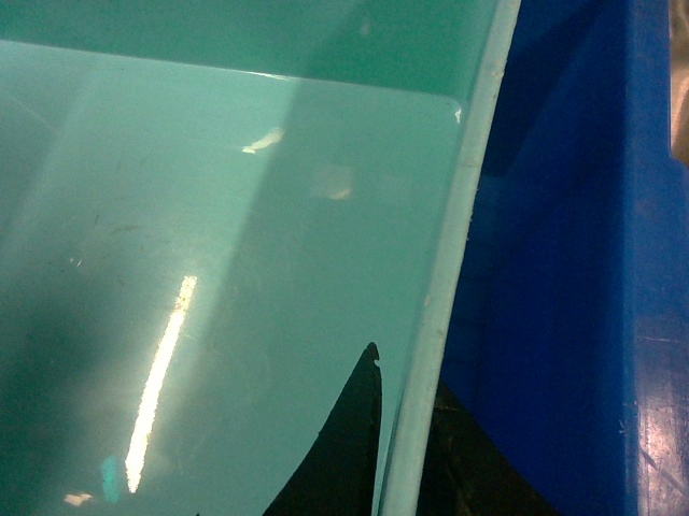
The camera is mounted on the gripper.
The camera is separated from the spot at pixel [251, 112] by 19.1 centimeters.
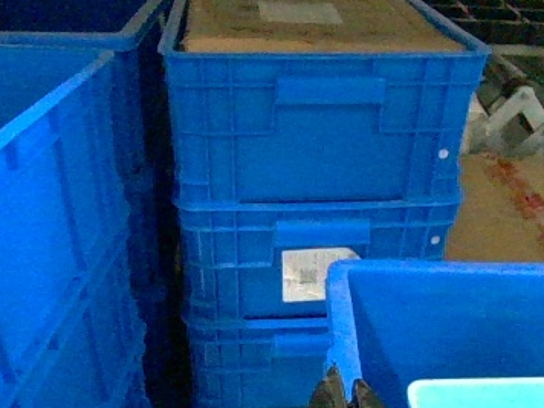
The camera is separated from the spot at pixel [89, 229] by 53.8 centimeters.
